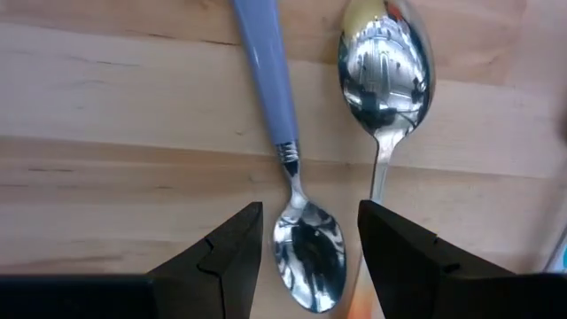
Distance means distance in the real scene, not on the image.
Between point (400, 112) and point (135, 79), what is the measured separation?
0.364 ft

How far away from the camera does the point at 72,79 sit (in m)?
0.117

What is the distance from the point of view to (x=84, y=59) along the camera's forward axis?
116mm

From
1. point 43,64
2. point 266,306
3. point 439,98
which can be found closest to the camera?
point 43,64

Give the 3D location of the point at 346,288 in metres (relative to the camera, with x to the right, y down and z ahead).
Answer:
(0.033, 0.068, 0.155)

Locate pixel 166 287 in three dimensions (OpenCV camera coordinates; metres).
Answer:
(-0.015, 0.016, 0.037)

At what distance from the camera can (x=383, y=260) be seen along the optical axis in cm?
8.5

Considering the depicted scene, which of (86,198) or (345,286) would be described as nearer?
(86,198)

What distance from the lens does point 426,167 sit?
0.471ft

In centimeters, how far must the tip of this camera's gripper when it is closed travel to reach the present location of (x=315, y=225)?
2.6

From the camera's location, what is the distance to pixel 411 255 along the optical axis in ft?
0.227

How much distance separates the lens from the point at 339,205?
0.472 feet

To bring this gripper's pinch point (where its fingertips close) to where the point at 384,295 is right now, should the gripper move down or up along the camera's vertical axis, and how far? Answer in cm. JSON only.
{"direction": "down", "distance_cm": 2.0}

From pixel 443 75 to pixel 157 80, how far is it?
0.420 feet

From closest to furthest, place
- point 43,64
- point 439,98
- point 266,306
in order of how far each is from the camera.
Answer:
point 43,64 < point 439,98 < point 266,306

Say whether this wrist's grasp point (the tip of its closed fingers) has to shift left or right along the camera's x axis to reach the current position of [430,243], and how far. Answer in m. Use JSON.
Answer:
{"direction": "right", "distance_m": 0.025}

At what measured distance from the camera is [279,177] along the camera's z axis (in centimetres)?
13.7

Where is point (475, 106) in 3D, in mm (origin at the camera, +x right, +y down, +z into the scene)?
(92, -27, 138)

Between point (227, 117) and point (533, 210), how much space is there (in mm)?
172

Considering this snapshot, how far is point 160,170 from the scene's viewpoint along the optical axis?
0.131 m

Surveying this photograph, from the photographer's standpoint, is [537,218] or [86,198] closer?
[86,198]

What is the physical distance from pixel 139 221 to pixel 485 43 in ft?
0.595

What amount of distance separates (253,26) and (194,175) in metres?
0.070

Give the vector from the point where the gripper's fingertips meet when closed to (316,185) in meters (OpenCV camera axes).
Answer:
(0.005, -0.008, 0.030)

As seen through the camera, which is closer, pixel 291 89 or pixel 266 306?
pixel 291 89

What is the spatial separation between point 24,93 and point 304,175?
123 millimetres

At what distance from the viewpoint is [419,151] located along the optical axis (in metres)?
0.141
